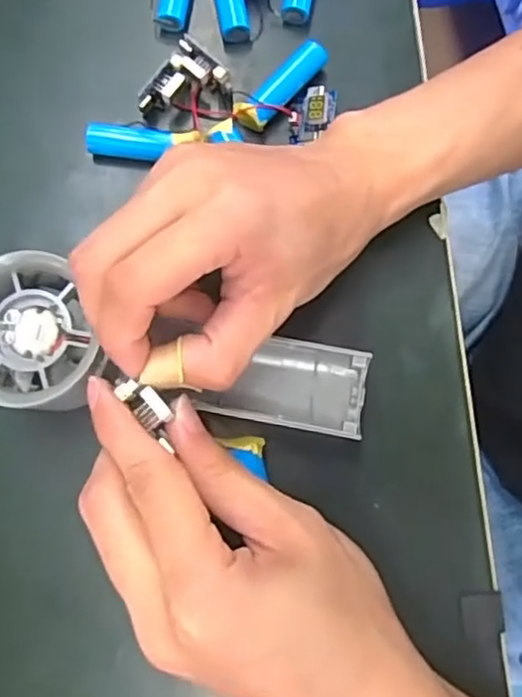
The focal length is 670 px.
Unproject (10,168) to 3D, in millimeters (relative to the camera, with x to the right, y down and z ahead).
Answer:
(-120, -88, 309)

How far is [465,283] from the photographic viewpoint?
46.7 cm

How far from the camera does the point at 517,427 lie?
0.431 metres

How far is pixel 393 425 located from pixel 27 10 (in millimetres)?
277

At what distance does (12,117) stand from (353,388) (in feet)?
0.685

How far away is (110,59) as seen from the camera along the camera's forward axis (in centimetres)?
32.3

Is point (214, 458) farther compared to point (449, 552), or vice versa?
point (449, 552)

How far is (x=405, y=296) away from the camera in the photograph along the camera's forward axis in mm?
310

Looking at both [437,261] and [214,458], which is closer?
[214,458]

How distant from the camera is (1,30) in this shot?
0.325 meters

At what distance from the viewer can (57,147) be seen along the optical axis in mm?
312

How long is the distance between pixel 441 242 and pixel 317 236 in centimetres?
9.8

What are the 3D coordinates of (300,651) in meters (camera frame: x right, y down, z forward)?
(0.012, 0.087, 0.209)

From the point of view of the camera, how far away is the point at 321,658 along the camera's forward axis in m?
0.211

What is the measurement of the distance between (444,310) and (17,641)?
22.7cm

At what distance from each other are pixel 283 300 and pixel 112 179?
125 mm

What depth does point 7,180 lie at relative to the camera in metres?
0.308

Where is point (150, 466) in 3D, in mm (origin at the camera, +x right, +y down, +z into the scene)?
(-36, 36, 222)

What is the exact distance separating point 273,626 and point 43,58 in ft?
0.918

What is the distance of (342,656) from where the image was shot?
0.700 feet

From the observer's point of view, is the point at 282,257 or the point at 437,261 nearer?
the point at 282,257
